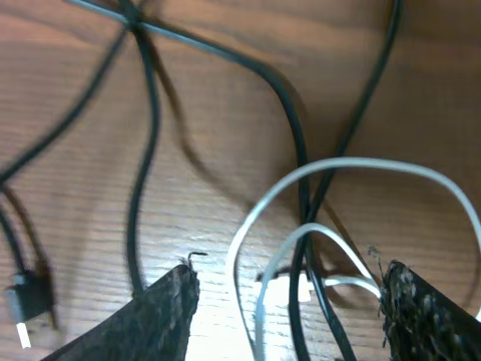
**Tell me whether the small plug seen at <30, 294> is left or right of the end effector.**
Left

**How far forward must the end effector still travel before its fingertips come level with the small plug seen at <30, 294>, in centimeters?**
Approx. 4.8cm

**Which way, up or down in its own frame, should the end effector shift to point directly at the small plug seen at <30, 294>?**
Down

